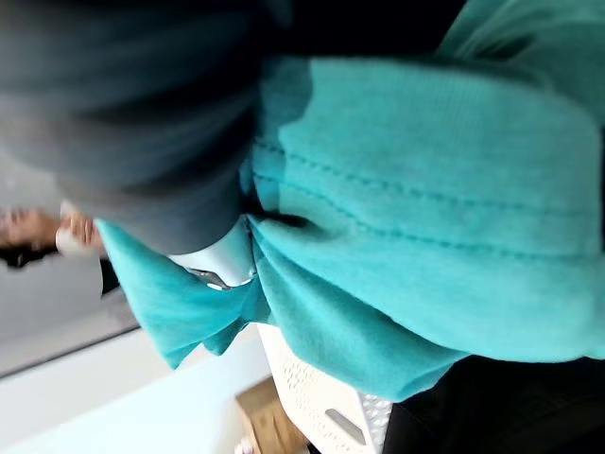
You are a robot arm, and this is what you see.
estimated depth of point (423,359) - 3.6 in.
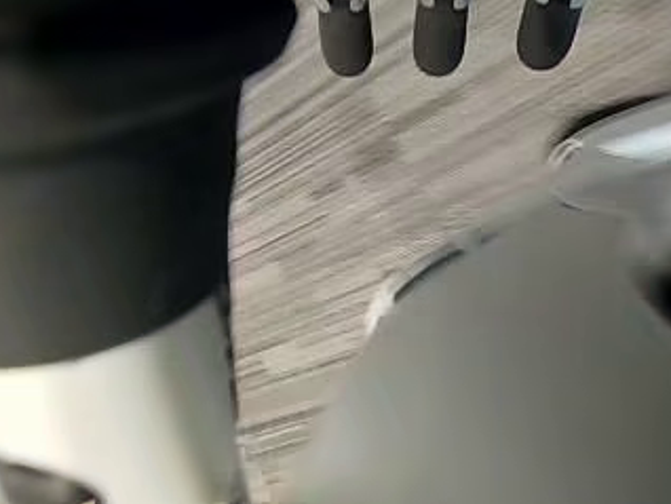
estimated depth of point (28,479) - 3.0 in.
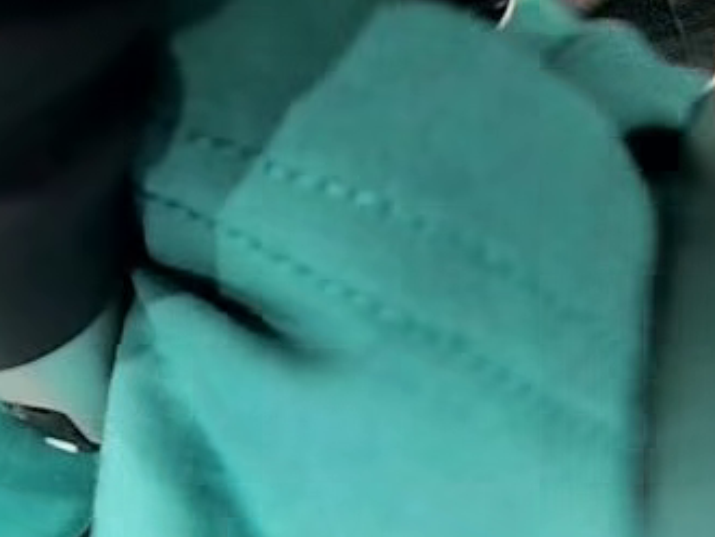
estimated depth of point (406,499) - 3.0 in.
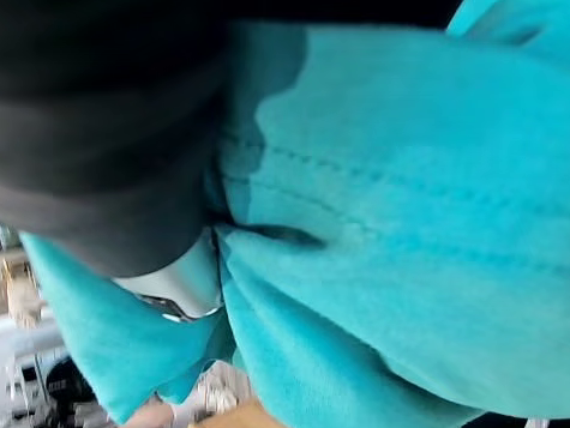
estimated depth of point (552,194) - 2.5 in.
